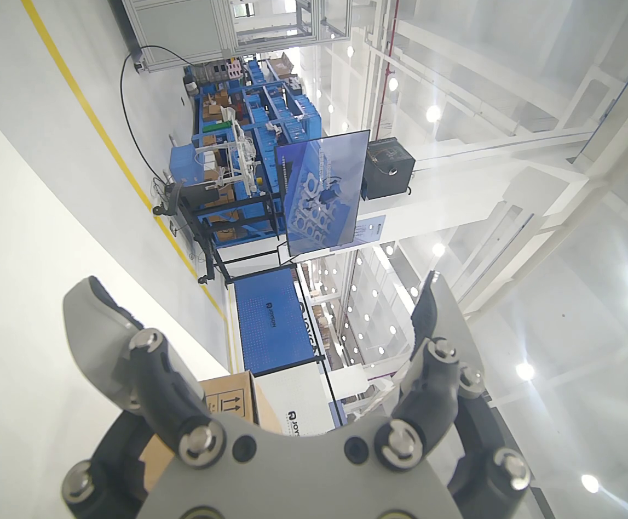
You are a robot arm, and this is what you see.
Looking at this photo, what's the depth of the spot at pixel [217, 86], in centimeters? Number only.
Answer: 441.3
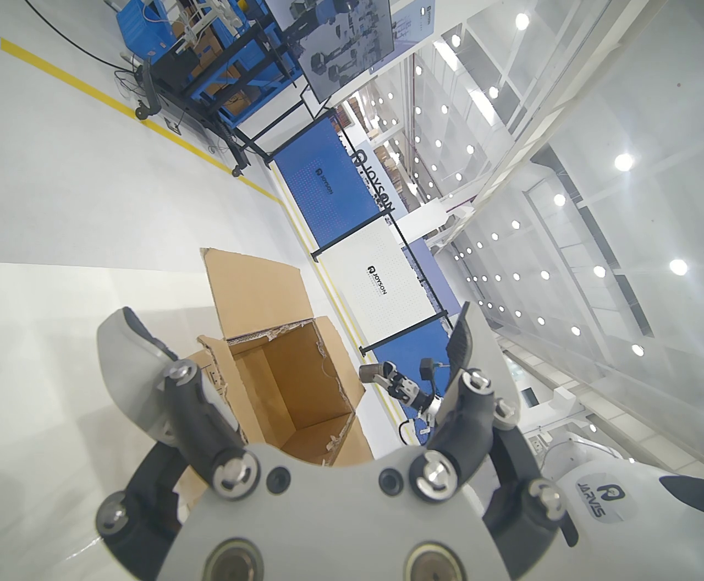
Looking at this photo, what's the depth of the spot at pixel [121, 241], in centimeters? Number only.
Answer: 111.6
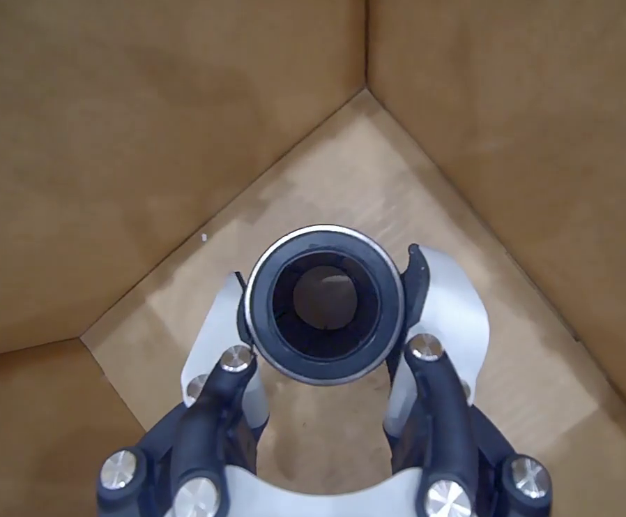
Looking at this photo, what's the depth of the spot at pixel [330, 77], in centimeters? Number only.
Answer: 14.6
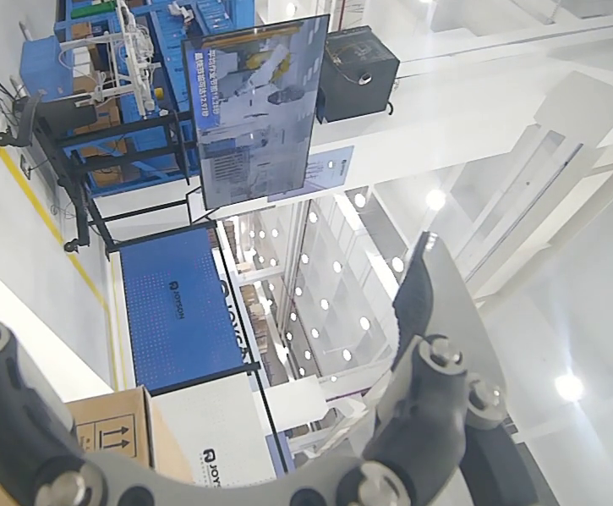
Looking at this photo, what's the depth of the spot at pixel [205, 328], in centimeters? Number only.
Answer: 338.4
